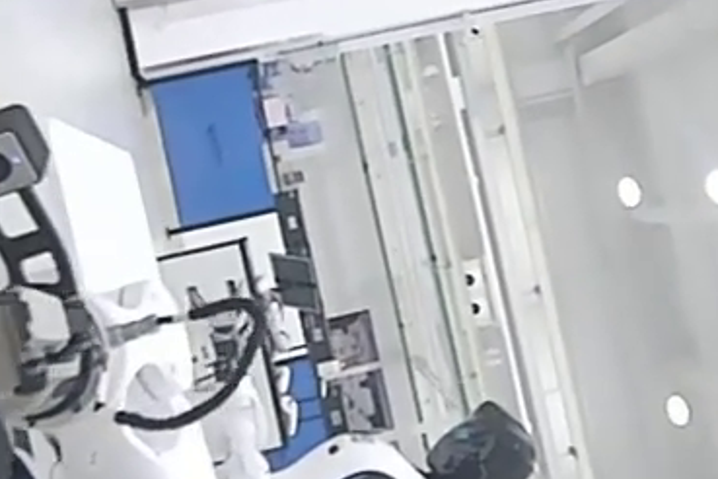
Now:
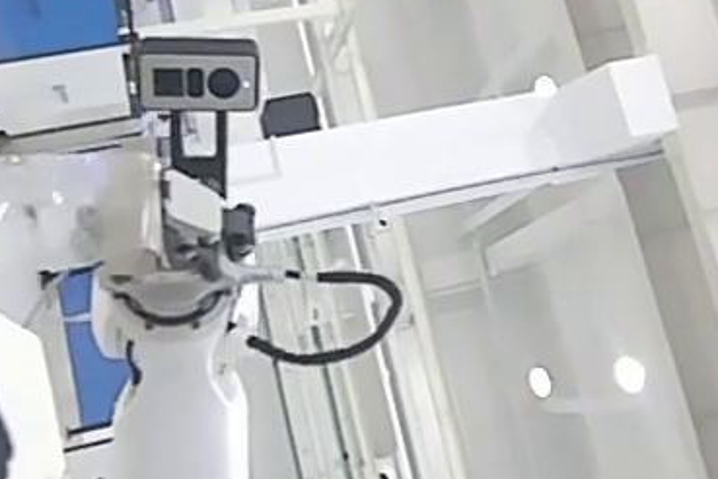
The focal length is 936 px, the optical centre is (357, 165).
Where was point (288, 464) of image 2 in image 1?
[378, 262]
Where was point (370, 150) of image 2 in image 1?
out of view
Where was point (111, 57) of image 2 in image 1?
out of view
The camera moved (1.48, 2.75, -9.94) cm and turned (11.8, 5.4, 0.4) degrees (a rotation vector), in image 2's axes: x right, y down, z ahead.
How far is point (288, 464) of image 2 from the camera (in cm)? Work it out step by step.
Same point in image 1: (378, 262)
Lens distortion: small
Corrected for the turn = (378, 262) rotated by (-11.8, -5.4, -0.4) degrees = (290, 465)
Disparity in x = 290 - 288 = 2 px, too small to triangulate
Estimated depth: about 717.5 cm
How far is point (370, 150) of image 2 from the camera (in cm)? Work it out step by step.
Same point in image 1: out of view, so can't triangulate
Estimated depth: about 646.6 cm
